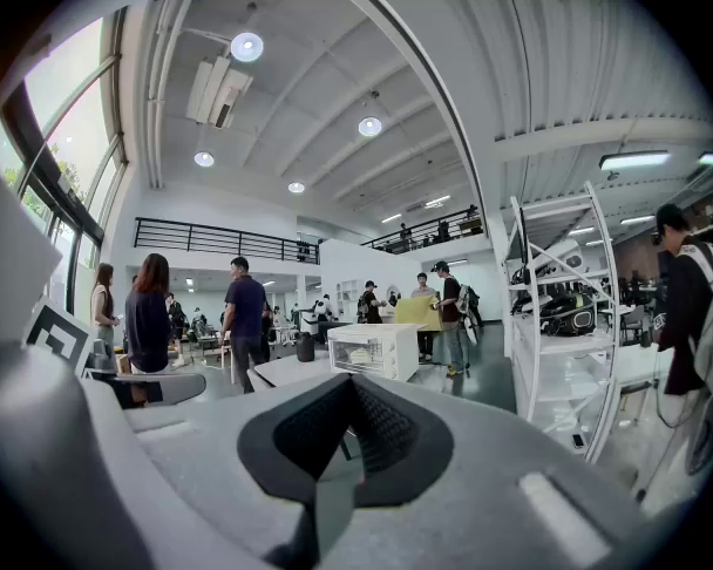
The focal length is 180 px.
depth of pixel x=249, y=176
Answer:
About 4.88m.
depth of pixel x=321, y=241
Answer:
About 7.15m.
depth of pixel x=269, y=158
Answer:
About 4.68m.
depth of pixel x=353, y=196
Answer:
About 6.88m.
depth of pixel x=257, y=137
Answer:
About 3.67m.
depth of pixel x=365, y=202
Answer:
About 7.23m.
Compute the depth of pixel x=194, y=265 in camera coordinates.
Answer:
About 3.76m.
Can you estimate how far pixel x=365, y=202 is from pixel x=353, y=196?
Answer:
About 0.62m.
